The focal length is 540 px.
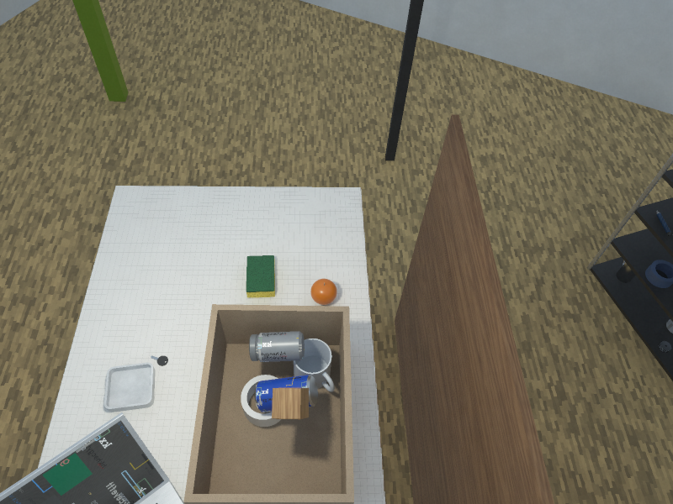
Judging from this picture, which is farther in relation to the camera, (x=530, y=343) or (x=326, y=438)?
(x=530, y=343)

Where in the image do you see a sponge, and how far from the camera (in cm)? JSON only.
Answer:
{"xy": [260, 276], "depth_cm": 139.0}

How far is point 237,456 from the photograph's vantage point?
1.159 meters

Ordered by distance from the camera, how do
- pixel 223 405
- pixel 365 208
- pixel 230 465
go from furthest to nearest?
pixel 365 208 → pixel 223 405 → pixel 230 465

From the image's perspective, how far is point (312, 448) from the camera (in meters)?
1.175

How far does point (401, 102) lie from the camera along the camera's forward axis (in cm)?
260.2

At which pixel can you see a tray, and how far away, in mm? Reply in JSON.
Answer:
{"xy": [129, 387], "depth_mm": 1236}

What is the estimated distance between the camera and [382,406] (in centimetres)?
213.3

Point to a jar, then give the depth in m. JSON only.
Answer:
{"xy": [277, 346], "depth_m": 1.152}

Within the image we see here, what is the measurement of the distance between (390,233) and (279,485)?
5.456 feet

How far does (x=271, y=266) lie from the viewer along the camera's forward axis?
1409 mm

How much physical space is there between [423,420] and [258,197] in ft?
2.932

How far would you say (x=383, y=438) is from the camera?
205.9cm

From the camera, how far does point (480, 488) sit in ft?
3.897

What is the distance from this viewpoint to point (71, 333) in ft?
7.389

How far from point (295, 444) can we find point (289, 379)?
6.15 inches

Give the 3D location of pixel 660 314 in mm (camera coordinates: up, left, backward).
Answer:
(-280, -1448, -2418)

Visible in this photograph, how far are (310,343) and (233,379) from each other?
20.2 centimetres

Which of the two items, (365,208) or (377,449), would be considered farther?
(365,208)

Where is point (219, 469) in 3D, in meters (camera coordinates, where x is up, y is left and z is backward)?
(-0.459, 0.246, -1.143)

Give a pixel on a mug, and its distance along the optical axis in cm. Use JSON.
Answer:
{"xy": [315, 363], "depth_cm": 128.8}
